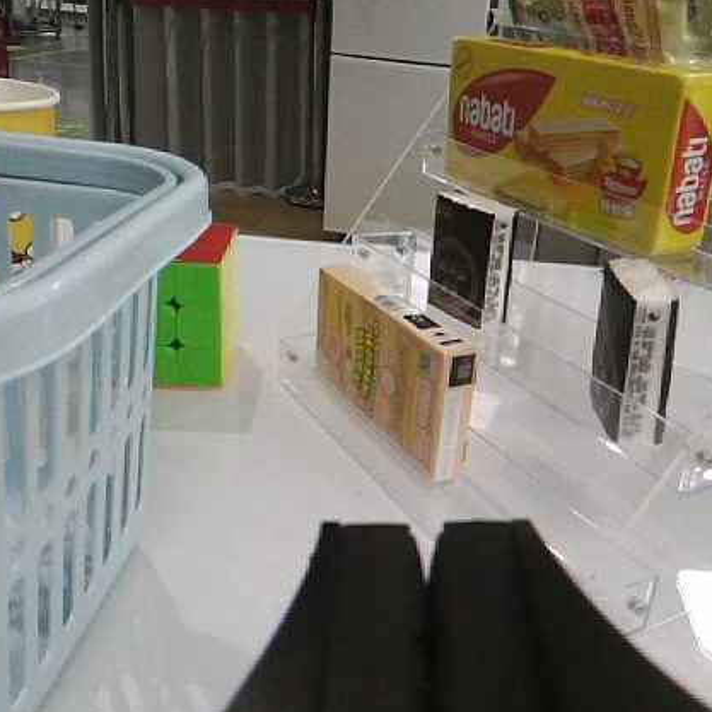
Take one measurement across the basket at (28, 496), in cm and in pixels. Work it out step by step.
True span ≈ 23.6 cm
Edges: (39, 137), (39, 706)
Span in pixels = 706 - 137 = 569 px
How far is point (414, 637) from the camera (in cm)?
8.9
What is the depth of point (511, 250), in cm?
49.9
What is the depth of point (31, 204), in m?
0.38
